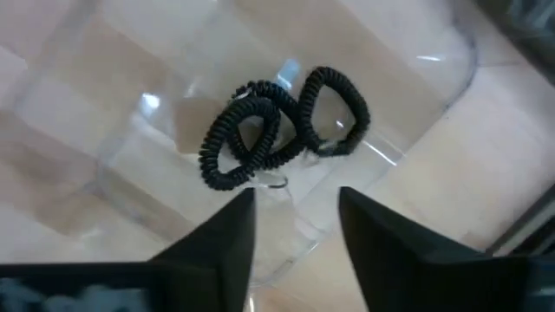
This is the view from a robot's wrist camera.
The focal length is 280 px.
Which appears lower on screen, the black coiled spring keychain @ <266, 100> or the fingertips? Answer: the fingertips
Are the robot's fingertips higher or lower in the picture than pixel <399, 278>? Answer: higher
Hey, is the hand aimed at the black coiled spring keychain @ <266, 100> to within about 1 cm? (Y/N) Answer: N
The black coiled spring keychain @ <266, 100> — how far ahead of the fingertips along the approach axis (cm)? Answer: 6.0 cm
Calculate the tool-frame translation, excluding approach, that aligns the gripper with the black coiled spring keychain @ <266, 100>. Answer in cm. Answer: 1.6 cm to the left, then 2.9 cm up
